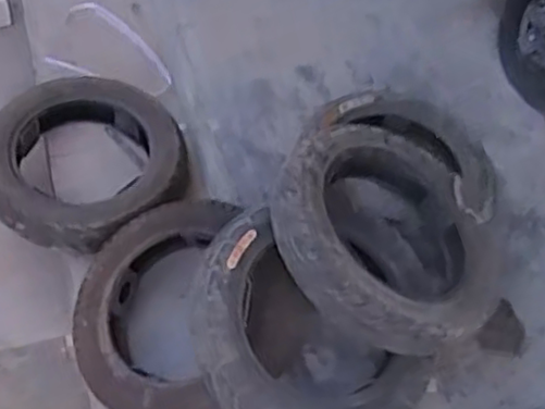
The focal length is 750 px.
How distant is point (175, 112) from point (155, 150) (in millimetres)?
134

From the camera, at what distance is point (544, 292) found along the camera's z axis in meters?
1.271

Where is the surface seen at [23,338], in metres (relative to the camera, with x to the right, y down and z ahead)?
(-0.451, 0.243, 1.355)

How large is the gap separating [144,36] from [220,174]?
444 millimetres

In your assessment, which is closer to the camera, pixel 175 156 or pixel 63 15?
pixel 175 156

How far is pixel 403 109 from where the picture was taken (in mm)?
1384

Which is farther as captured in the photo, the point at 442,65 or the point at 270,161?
the point at 442,65

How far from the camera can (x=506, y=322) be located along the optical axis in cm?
118.3

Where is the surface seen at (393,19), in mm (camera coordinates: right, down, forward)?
(271, -416, 1675)

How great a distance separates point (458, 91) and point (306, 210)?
692mm

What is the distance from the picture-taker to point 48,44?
5.498 feet

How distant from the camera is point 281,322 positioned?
3.664 feet

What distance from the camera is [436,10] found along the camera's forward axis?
1711 mm

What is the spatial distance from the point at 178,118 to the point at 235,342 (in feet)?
2.152

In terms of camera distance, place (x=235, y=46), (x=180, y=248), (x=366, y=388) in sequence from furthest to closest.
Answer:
(x=235, y=46)
(x=180, y=248)
(x=366, y=388)

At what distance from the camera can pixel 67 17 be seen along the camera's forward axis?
5.564 ft

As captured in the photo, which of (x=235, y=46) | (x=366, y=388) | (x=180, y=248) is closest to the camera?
(x=366, y=388)

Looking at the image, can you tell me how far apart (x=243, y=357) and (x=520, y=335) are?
0.457m

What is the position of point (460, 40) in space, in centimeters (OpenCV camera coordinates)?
(41.8, -36.4, 165.8)

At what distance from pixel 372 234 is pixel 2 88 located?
0.955m

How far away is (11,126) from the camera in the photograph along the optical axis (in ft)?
4.446

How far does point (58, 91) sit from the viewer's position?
1416 millimetres

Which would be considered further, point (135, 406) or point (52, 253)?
point (52, 253)
